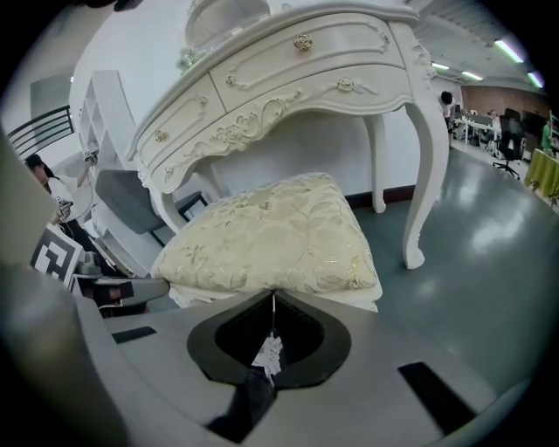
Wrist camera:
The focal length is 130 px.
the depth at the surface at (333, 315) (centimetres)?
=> 6.3 centimetres
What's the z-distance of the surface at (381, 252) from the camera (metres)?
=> 0.500 metres
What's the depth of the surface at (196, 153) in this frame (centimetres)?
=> 29.3 centimetres
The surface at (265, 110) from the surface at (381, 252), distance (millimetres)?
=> 666 millimetres
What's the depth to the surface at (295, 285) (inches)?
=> 4.0 inches
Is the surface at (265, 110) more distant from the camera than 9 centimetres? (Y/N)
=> Y
